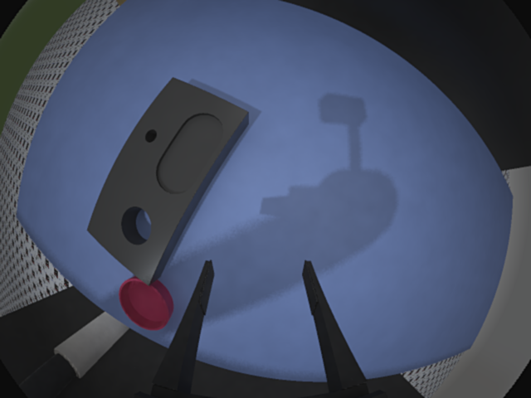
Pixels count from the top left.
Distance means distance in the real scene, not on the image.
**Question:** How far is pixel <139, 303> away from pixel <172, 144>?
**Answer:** 201 millimetres

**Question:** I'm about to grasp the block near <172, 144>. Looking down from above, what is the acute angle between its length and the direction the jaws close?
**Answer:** 60 degrees

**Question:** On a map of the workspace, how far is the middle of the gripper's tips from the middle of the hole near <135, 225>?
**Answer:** 126 millimetres

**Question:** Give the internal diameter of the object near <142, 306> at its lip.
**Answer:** 66 millimetres

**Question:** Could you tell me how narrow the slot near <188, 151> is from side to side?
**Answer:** 46 millimetres

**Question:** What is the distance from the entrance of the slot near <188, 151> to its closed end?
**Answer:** 5 millimetres

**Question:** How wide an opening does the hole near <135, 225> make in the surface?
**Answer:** 40 millimetres

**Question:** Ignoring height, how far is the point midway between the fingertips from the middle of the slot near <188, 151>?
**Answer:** 115 millimetres

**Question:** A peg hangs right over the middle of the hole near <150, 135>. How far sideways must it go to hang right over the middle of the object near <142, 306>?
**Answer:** 194 millimetres

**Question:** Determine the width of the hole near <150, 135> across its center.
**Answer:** 15 millimetres

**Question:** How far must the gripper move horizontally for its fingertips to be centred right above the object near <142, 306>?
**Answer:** 157 millimetres

